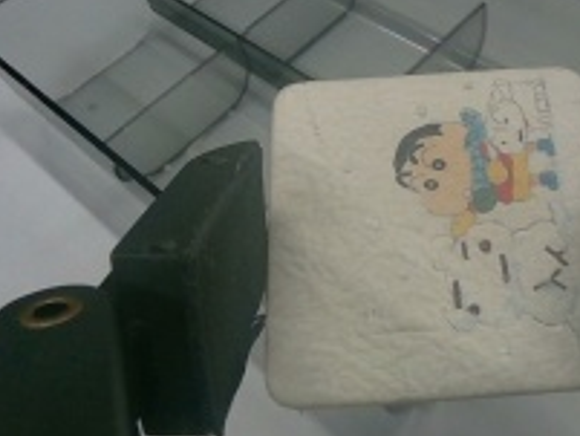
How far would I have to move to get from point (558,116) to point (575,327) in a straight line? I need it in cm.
3.3 cm
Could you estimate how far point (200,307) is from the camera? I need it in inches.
2.8 in
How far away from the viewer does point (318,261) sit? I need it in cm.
9.2 cm
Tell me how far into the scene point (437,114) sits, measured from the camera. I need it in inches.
3.8 in
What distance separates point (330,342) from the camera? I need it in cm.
8.8 cm
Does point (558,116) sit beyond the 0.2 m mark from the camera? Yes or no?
no
